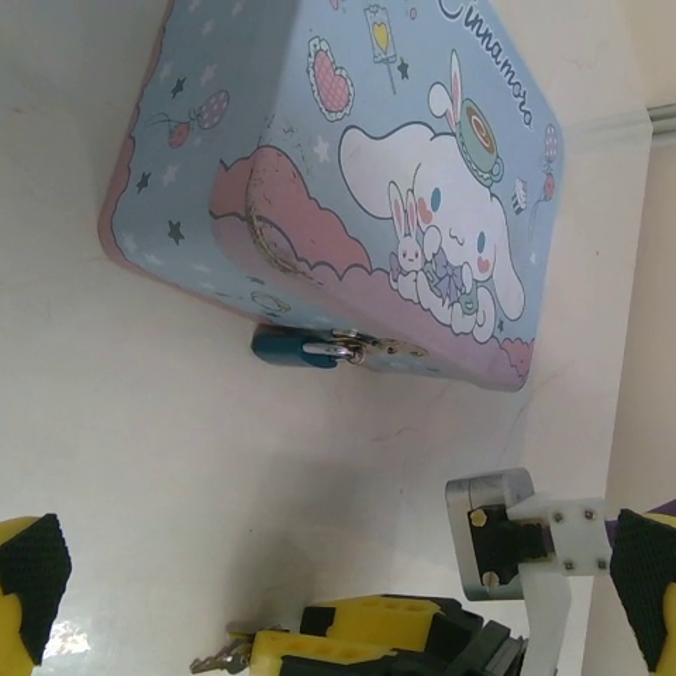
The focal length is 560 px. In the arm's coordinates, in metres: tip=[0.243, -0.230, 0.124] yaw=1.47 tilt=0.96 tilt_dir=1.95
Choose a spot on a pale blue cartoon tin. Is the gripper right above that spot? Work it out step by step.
Pale blue cartoon tin: at (340, 183)
Where the gripper would land: (45, 444)
Error right in the picture ≈ 0.044 m
Error up in the picture ≈ 0.071 m
Picture right, in the arm's axes = (cos(yaw), sin(yaw)) = (cos(1.47), sin(1.47)) = (0.101, 0.995)
Picture up, in the arm's axes = (-sin(yaw), cos(yaw)) = (-0.995, 0.101)
Move = error right × picture right + error up × picture up = 0.044 × (0.101, 0.995) + 0.071 × (-0.995, 0.101) = (-0.066, 0.051) m
Target = tip + move = (0.243, -0.230) + (-0.066, 0.051) = (0.177, -0.179) m
Distance to move = √((-0.066)² + 0.051²) = 0.083 m
Lined up (within 0.02 m)? 0.083 ≥ 0.02, so no
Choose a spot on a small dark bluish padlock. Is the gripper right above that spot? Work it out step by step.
Small dark bluish padlock: at (290, 347)
Where the gripper would land: (45, 444)
Error right in the picture ≈ 0.081 m
Error up in the picture ≈ 0.024 m
Picture right, in the arm's axes = (cos(yaw), sin(yaw)) = (cos(1.47), sin(1.47)) = (0.101, 0.995)
Picture up, in the arm's axes = (-sin(yaw), cos(yaw)) = (-0.995, 0.101)
Move = error right × picture right + error up × picture up = 0.081 × (0.101, 0.995) + 0.024 × (-0.995, 0.101) = (-0.016, 0.083) m
Target = tip + move = (0.243, -0.230) + (-0.016, 0.083) = (0.227, -0.147) m
Distance to move = √((-0.016)² + 0.083²) = 0.085 m
Lined up (within 0.02 m)? 0.085 ≥ 0.02, so no
